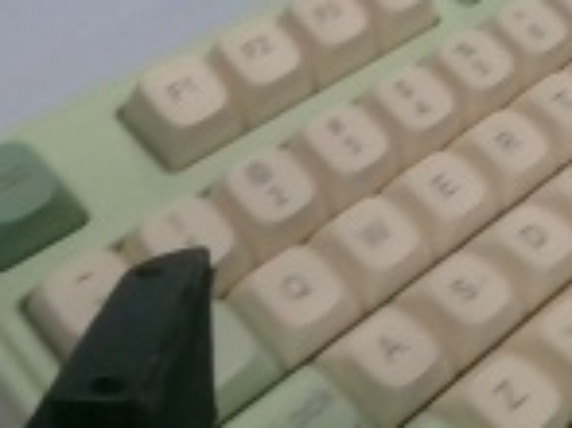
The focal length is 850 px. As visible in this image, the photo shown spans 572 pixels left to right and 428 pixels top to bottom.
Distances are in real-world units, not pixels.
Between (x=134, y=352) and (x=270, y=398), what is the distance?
0.203ft

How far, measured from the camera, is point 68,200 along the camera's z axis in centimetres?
15.4

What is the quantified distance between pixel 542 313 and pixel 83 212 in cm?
8.6

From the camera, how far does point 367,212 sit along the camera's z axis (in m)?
0.158

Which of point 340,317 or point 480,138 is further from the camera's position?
point 480,138

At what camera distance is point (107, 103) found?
6.89 inches

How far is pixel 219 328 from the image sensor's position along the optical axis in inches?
5.56

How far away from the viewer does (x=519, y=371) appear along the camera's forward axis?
14.1cm

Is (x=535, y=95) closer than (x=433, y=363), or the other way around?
(x=433, y=363)

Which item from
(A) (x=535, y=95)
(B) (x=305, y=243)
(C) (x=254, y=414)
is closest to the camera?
(C) (x=254, y=414)

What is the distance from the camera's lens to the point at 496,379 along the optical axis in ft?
0.458

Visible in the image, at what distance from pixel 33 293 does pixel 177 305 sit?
64mm

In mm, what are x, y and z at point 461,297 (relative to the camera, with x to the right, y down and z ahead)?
(31, 15, 148)

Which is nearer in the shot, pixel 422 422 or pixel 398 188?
pixel 422 422

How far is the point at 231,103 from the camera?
0.554ft

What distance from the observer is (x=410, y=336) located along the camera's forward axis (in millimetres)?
143

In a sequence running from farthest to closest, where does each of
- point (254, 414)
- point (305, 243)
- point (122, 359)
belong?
1. point (305, 243)
2. point (254, 414)
3. point (122, 359)

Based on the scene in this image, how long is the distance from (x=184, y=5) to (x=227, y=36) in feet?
0.242

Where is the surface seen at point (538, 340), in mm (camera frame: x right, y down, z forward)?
(44, 22, 145)

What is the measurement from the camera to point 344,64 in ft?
0.599

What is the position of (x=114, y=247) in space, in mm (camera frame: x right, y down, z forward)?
(-31, 6, 156)

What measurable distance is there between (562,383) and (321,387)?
0.041 m

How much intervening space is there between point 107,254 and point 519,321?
7.4 centimetres
